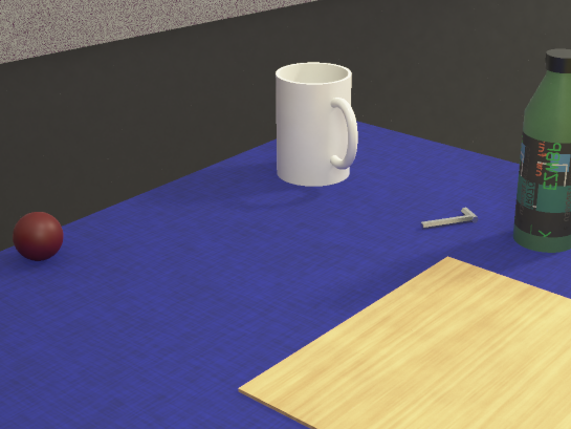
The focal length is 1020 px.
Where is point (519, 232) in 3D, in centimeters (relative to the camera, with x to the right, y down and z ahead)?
(21.0, 1.6, 91.4)

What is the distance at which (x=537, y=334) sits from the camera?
2.531 ft

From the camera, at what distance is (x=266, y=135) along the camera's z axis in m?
2.95

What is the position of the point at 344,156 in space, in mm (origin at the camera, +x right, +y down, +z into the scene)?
(60, -59, 1047)

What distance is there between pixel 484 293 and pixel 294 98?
29.6cm

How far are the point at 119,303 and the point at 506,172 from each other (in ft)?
1.50

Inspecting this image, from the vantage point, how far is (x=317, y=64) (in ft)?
3.50

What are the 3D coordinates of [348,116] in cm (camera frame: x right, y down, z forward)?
(6.1, -9.5, 99.0)

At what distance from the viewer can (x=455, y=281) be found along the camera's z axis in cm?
84.8

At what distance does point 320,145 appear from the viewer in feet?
3.36

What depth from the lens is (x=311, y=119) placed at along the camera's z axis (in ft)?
3.32

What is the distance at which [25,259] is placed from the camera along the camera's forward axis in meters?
0.90

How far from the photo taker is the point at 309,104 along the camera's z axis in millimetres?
1007

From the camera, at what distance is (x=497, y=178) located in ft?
3.47
